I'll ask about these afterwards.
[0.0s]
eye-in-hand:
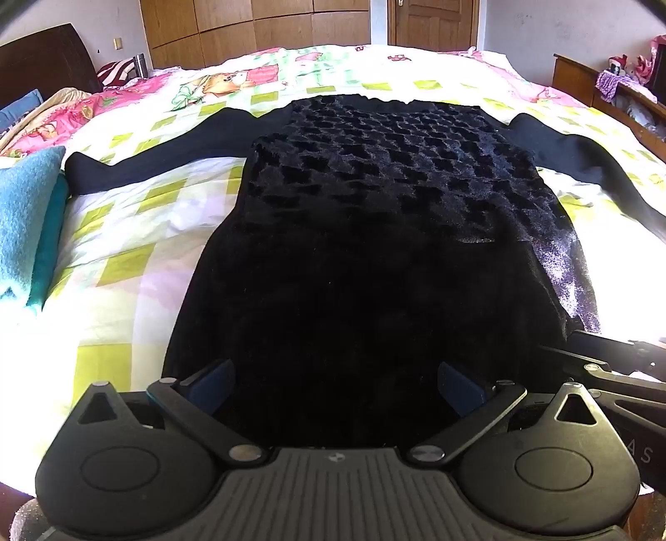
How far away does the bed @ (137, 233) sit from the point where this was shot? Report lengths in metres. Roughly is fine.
0.26
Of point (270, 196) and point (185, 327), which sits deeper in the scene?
point (270, 196)
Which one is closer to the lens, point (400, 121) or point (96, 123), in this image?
point (400, 121)
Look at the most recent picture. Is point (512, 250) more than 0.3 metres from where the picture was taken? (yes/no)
no
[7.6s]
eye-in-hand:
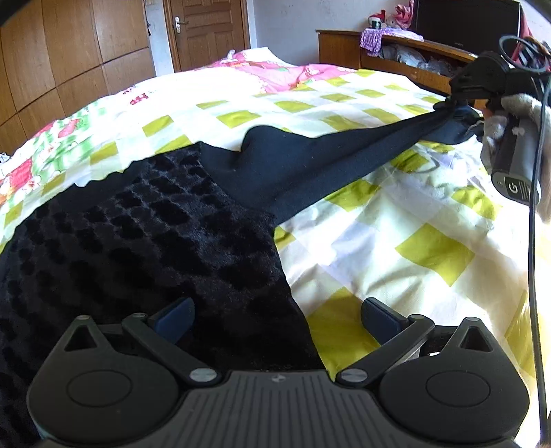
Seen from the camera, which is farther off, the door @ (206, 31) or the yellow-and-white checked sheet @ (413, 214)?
door
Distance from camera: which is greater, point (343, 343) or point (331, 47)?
point (331, 47)
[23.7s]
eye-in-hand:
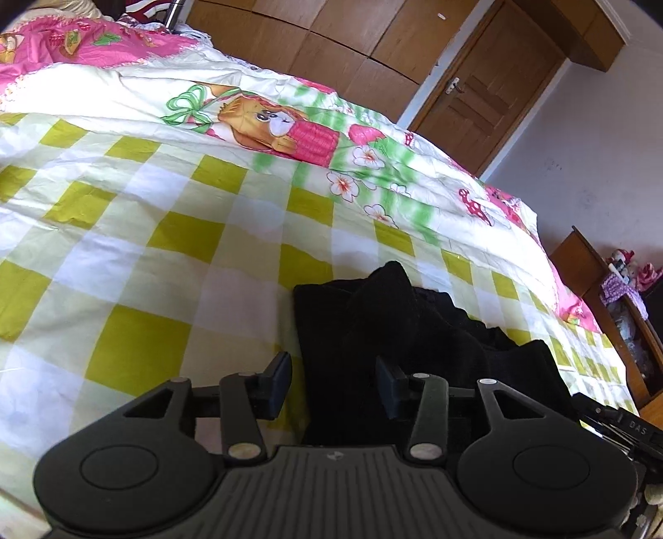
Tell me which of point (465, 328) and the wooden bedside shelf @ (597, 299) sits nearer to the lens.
point (465, 328)
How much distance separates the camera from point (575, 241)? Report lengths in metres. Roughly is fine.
1.26
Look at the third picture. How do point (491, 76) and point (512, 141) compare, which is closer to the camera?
point (491, 76)
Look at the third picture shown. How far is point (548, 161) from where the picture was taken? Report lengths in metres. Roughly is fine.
2.01
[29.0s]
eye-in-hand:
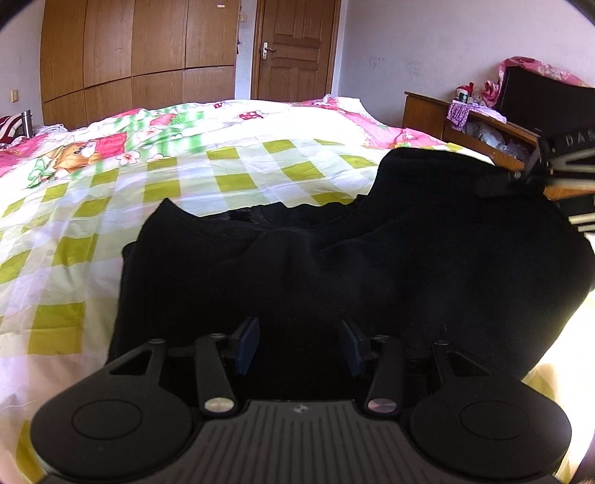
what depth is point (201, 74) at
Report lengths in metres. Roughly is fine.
1.71
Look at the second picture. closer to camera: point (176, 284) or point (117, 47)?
point (176, 284)
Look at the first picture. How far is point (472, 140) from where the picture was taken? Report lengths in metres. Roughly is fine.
0.35
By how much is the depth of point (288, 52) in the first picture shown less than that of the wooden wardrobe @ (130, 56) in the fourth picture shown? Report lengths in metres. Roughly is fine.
0.52
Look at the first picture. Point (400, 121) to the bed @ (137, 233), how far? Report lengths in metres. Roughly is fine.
0.38
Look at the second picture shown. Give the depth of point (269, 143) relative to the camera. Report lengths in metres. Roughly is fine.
0.25
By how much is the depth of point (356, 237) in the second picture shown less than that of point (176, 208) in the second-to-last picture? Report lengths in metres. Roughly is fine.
0.05
